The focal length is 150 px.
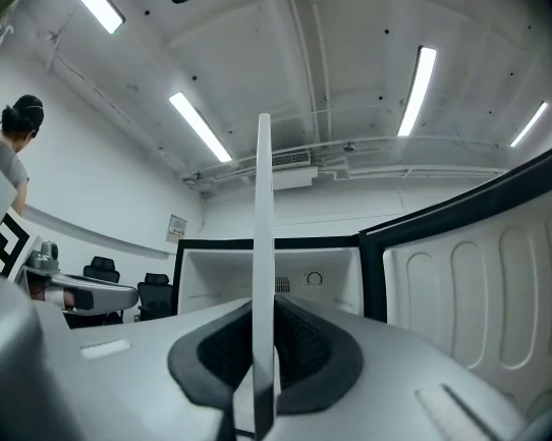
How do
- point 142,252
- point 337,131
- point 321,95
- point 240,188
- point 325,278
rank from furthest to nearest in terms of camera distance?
point 240,188
point 337,131
point 142,252
point 321,95
point 325,278

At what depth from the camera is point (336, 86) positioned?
1.806 metres

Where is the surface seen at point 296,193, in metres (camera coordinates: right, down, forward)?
(0.443, -0.584, 3.223)

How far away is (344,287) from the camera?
32.0 centimetres

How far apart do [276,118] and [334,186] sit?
1.717 meters

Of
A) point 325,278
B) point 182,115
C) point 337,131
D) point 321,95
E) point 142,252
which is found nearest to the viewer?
point 325,278

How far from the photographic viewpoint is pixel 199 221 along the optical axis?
362.2cm

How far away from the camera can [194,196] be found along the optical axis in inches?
138.56

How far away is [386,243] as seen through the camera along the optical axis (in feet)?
0.661

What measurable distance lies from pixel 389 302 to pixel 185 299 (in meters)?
0.396

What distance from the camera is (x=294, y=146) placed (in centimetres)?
284.5

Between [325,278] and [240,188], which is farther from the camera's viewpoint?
[240,188]

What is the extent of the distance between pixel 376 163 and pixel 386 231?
10.409 ft

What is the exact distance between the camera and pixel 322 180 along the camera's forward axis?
3149 mm

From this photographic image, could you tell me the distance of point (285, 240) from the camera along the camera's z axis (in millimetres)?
304

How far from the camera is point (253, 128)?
247.8cm

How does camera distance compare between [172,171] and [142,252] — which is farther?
[172,171]

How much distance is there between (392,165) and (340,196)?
1129 millimetres

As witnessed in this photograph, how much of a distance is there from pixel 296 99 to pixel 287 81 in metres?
0.301

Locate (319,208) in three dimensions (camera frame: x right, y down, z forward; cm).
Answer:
(85.6, -24.3, 298.2)

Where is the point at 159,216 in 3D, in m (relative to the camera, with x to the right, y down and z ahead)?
(-2.277, -0.089, 2.579)

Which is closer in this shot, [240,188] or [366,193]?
[366,193]

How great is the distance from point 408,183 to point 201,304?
382.3 cm
